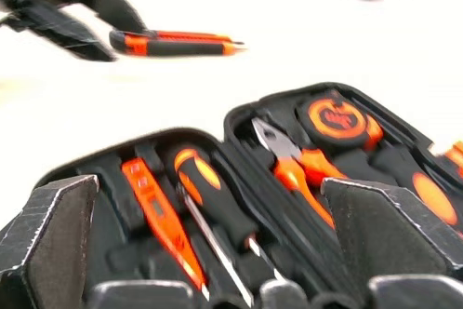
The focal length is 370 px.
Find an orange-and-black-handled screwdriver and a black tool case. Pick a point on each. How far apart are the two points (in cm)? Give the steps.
Orange-and-black-handled screwdriver: pixel (160, 215), depth ~ 23.6 cm
Black tool case: pixel (383, 264), depth ~ 7.3 cm
Offset in the image plane ~ 5.7 cm
Depth offset = 23.6 - 7.3 = 16.3 cm
Straight-line distance = sqrt(offset in the image plane**2 + depth offset**2) = sqrt(5.7**2 + 16.3**2) = 17.3 cm
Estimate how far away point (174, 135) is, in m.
0.279
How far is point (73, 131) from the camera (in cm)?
31.1
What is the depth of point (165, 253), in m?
0.221
